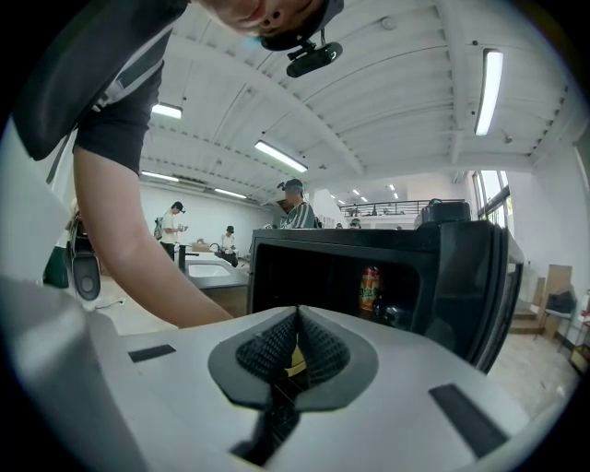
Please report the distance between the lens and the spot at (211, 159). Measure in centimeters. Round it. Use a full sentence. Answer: Looking through the camera, the spot at (211, 159) is about 286 centimeters away.
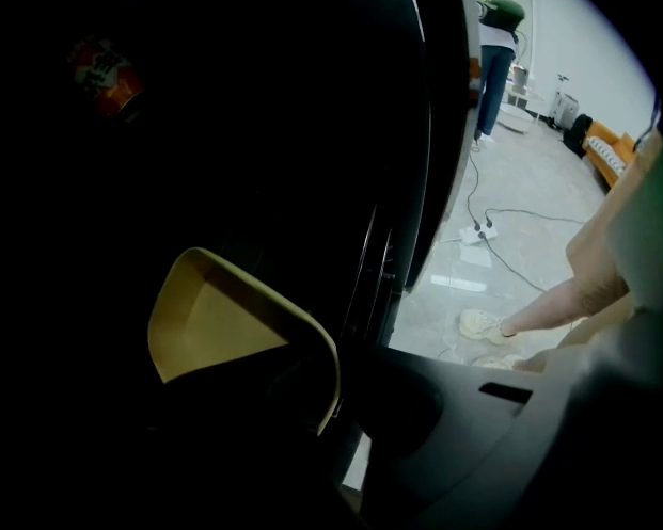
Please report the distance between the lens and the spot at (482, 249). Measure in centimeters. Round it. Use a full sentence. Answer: Looking through the camera, the spot at (482, 249) is about 90 centimeters away.
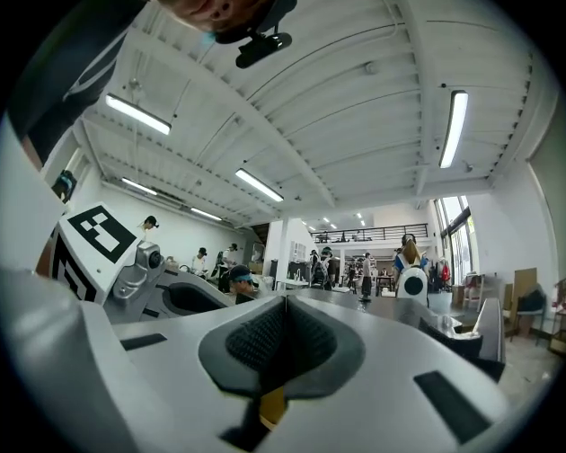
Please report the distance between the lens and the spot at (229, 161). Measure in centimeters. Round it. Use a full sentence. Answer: Looking through the camera, the spot at (229, 161) is about 270 centimeters away.
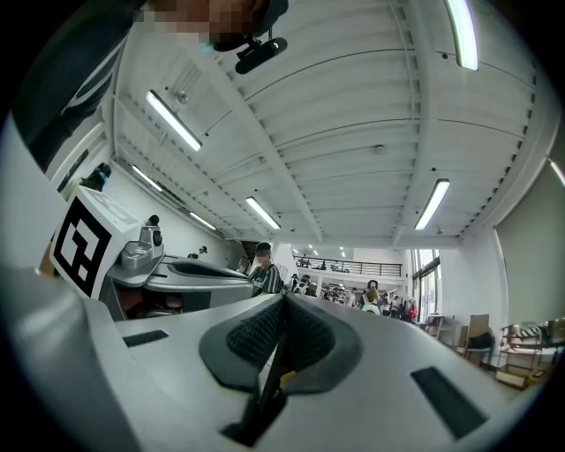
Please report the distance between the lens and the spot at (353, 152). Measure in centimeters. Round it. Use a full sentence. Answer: Looking through the camera, the spot at (353, 152) is about 169 centimeters away.
